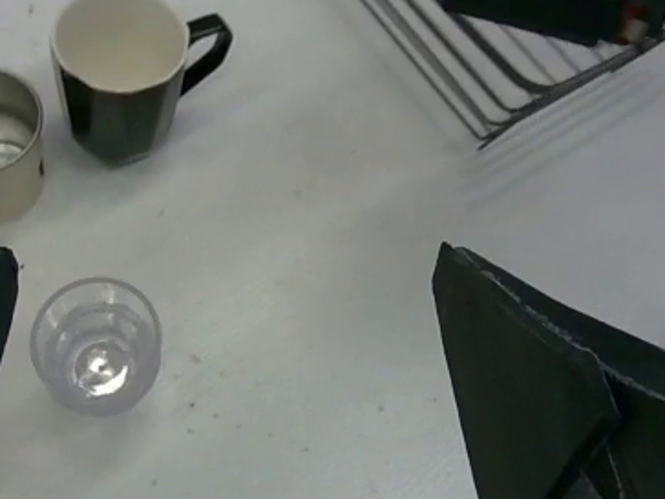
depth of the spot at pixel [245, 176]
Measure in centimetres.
52.2 cm
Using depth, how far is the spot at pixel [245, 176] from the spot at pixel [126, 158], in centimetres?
9.0 cm
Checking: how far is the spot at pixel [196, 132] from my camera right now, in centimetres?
52.5 cm
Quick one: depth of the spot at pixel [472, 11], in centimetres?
35.5 cm
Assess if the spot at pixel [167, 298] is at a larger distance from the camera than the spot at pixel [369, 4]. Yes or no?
no
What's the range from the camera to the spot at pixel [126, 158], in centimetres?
47.7 cm
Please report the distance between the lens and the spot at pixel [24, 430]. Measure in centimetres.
41.5 cm
